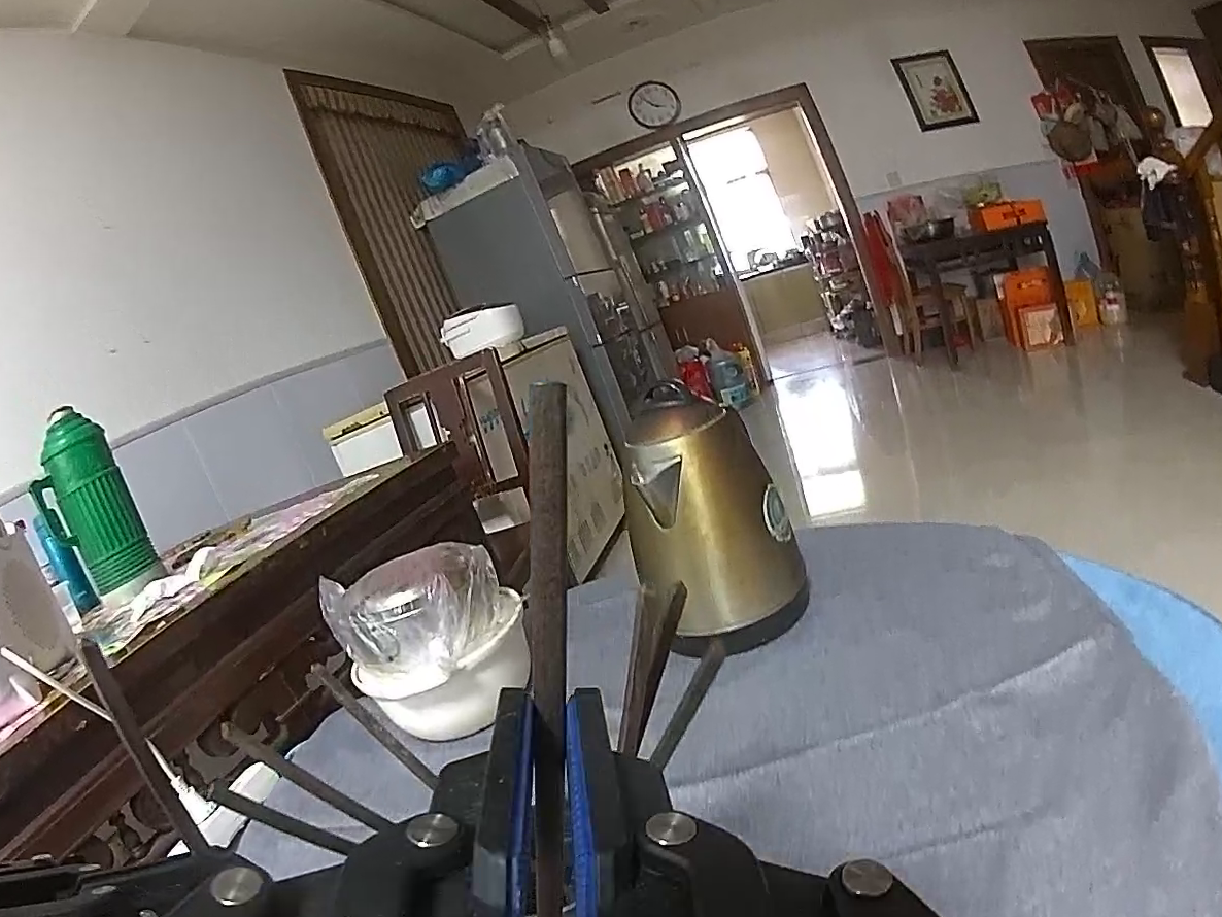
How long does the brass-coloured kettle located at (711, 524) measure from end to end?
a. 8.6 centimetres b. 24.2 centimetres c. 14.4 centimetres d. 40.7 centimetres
b
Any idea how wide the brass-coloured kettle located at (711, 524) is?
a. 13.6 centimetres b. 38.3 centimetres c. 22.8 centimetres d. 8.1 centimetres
a
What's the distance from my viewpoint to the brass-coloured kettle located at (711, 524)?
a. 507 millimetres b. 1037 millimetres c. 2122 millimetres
a
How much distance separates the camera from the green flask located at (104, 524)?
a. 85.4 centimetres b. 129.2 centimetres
a
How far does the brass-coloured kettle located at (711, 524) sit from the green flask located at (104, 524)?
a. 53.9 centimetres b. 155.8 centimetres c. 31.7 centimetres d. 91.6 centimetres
d
